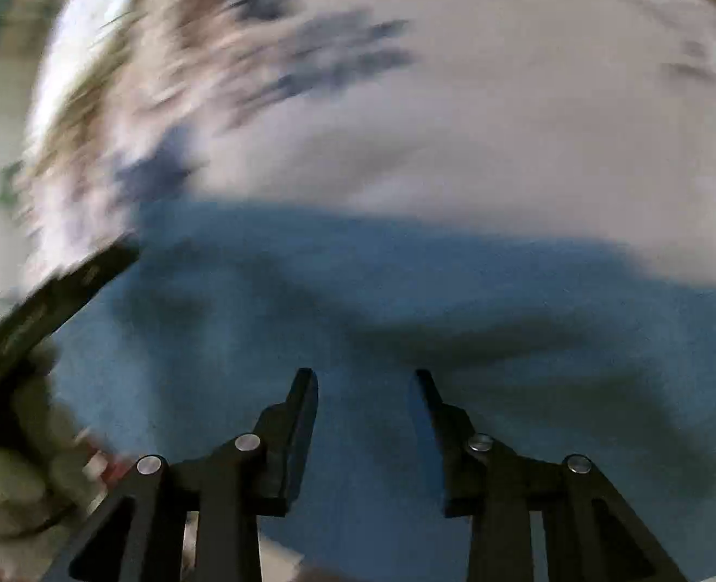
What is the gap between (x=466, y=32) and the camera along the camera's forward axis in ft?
0.391

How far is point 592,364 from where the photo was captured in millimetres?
118

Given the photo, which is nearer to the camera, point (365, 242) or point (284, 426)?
point (284, 426)

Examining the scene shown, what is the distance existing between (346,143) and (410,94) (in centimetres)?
4.0

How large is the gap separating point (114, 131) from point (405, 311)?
1.162 ft

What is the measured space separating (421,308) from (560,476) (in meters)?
0.095

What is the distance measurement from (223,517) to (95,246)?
364 millimetres

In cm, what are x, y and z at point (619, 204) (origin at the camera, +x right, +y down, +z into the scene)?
(11.1, -3.7, 10.6)

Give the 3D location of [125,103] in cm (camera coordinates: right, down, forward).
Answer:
(-24.8, -19.9, 24.7)

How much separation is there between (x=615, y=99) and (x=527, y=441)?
159 mm

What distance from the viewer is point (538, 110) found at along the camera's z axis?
113 mm

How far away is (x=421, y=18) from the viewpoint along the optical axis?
0.126 m

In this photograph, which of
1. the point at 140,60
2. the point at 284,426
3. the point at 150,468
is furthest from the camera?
the point at 140,60

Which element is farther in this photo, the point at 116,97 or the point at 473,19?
the point at 116,97

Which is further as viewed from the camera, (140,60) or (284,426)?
(140,60)

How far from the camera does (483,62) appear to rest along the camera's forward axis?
4.68 inches

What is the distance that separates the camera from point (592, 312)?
0.117 metres

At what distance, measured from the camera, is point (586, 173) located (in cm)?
11.0

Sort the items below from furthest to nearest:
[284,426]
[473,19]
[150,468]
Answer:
[473,19] → [284,426] → [150,468]

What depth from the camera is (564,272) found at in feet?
0.400

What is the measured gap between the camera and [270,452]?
75 millimetres

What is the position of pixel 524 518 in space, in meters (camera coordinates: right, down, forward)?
(0.032, 0.045, 0.048)

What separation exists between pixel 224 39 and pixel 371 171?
173mm
